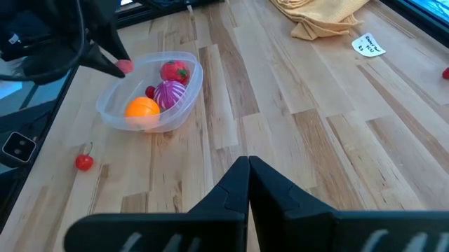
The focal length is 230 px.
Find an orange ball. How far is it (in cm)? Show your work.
Position in the image: (142, 108)
Edges: (128, 106), (158, 106)
Apparent span = 158 - 128 = 30 px
Physical span ≈ 4.7 cm
Depth = focal length · physical span / apparent span = 230 · 4.7 / 30 = 36.0 cm
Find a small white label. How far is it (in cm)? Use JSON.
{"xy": [365, 45], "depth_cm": 41.4}
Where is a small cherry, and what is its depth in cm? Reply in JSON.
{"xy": [85, 160], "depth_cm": 35.5}
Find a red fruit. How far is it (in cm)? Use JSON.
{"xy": [175, 72], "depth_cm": 39.7}
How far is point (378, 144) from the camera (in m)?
0.293
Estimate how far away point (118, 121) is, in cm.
34.2
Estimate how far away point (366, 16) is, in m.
0.471
